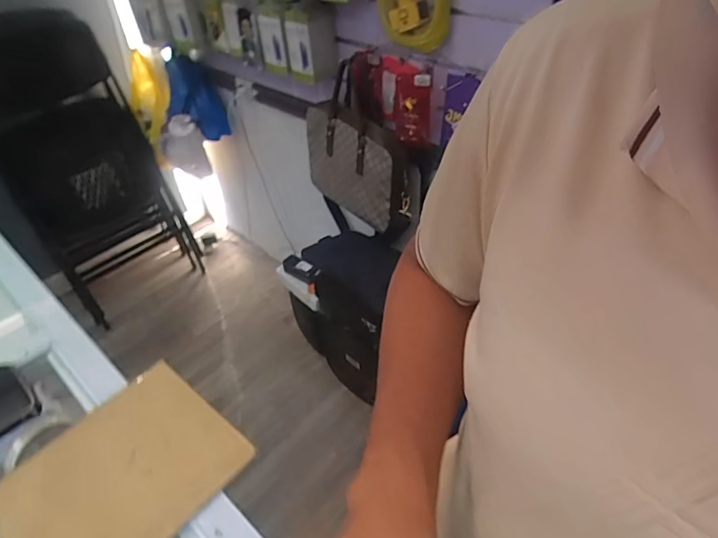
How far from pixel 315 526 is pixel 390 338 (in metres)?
1.06

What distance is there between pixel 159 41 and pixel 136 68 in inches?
10.91

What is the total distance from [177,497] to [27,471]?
124 mm

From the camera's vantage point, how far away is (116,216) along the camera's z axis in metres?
1.76

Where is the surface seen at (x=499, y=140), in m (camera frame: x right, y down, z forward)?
(0.076, -0.069, 0.253)

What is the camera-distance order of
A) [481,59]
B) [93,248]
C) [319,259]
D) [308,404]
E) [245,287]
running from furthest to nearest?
[245,287], [93,248], [308,404], [319,259], [481,59]

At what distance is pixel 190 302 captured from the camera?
1.98 meters

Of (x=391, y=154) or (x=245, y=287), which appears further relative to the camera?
(x=245, y=287)

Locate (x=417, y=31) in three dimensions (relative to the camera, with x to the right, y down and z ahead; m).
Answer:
(0.119, -0.480, 0.951)

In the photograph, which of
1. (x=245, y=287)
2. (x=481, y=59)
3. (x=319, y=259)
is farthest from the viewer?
(x=245, y=287)

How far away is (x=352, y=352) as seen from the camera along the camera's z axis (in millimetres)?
1491

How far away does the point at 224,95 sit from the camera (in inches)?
61.65

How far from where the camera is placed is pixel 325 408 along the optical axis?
1584mm

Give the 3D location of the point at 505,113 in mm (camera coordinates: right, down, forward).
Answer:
(78, -83, 250)

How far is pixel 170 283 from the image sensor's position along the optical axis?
2.02 metres

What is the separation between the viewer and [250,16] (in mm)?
1218

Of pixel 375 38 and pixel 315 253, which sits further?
pixel 315 253

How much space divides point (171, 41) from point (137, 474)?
1381 millimetres

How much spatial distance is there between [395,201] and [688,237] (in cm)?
100.8

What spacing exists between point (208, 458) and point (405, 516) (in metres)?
0.16

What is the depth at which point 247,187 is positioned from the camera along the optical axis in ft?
5.70

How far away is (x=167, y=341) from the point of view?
1882 millimetres
